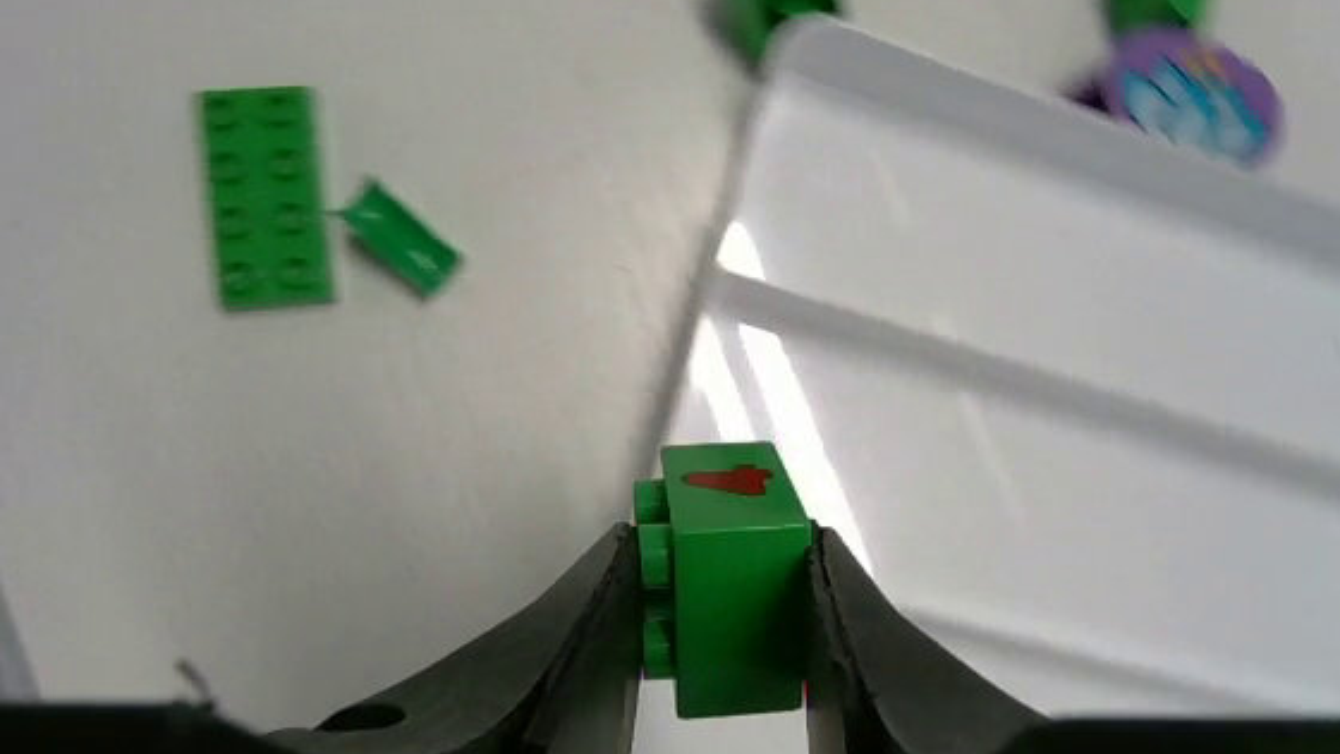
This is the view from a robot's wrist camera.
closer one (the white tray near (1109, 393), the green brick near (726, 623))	the green brick
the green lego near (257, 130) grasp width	0.032 m
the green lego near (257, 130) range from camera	0.273 m
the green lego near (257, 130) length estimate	0.065 m
